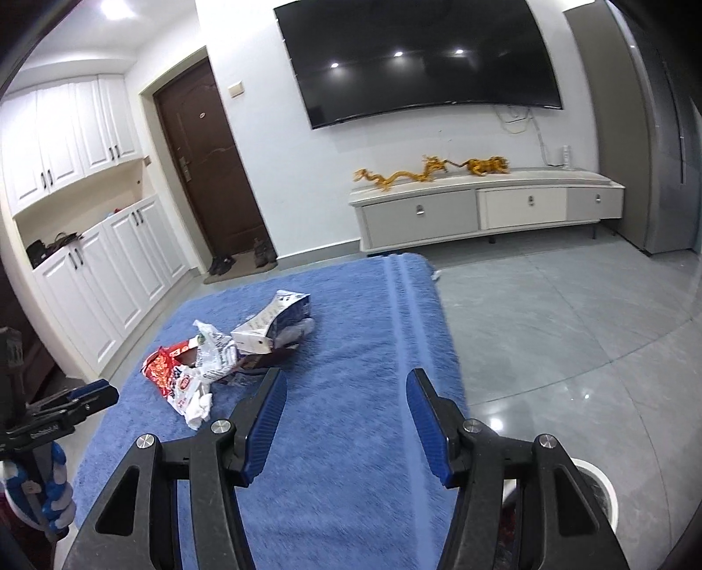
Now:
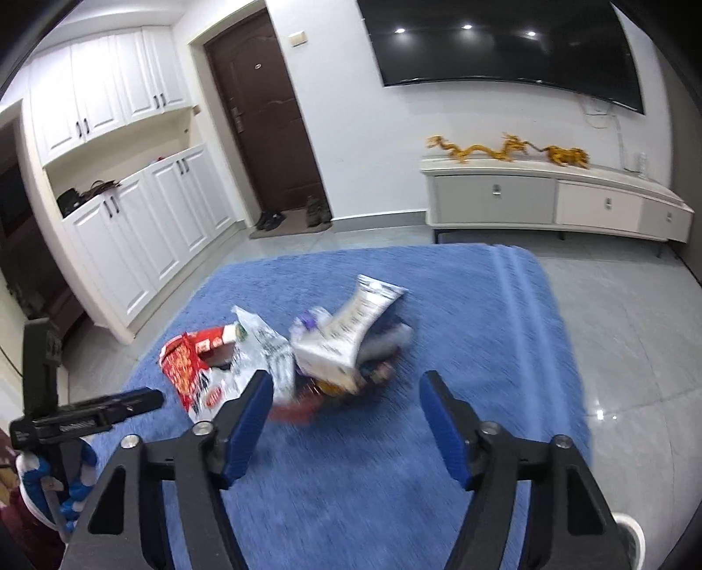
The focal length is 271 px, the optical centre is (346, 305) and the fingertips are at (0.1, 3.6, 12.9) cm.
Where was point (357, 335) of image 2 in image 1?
[271, 322]
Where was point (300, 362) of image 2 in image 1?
[238, 345]
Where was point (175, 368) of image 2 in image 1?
[155, 371]
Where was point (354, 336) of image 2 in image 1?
[269, 323]
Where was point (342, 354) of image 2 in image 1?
[261, 333]
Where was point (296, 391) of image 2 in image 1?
[238, 368]
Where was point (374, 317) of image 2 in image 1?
[282, 312]
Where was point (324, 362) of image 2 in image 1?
[250, 339]
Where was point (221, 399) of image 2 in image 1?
[190, 383]
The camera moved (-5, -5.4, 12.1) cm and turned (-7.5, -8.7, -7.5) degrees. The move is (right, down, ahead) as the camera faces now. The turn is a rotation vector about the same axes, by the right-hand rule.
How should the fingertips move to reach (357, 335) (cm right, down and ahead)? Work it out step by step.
Same point in image 1: (271, 322)
Lens distortion: small
With the camera's turn undone = (271, 322) rotated by (7.5, 8.7, 7.5) degrees = (314, 280)
Shift in y = 280 - 335 = -55 px
Pixels from centre = 280 - 305 = -25 px
Depth = (focal length × move down - pixels from centre × move ahead) / shift = (271 × (-5.4) - (-25) × 12.1) / (-55) = (-1463.4 - (-302.5)) / (-55) = -1160.9 / (-55) = 21.1 cm
Right of the camera = (x - centre x) × depth / focal length = (357 - 346) × 21.1 / 271 = 0.9 cm
Down from the camera = (y - centre y) × depth / focal length = (335 - 305) × 21.1 / 271 = 2.3 cm
Offset = (right, down, depth) - fingertips = (0.9, 2.3, 21.1) - (0.1, 3.6, 12.9) = (0.8, -1.3, 8.2) cm
Between the fingers? no
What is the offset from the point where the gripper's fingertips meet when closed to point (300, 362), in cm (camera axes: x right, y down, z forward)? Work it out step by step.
Same point in image 1: (238, 345)
Lens distortion: small
With the camera's turn undone = (238, 345) rotated by (7.5, 8.7, 7.5) degrees = (282, 297)
Shift in y = 297 - 362 = -65 px
Pixels from centre = 297 - 305 = -8 px
Depth = (focal length × move down - pixels from centre × move ahead) / shift = (271 × (-5.4) - (-8) × 12.1) / (-65) = (-1463.4 - (-96.8)) / (-65) = -1366.6 / (-65) = 21.0 cm
Right of the camera = (x - centre x) × depth / focal length = (300 - 346) × 21.0 / 271 = -3.6 cm
Down from the camera = (y - centre y) × depth / focal length = (362 - 305) × 21.0 / 271 = 4.4 cm
Offset = (right, down, depth) - fingertips = (-3.6, 4.4, 21.0) - (0.1, 3.6, 12.9) = (-3.7, 0.8, 8.1) cm
Between the fingers? no
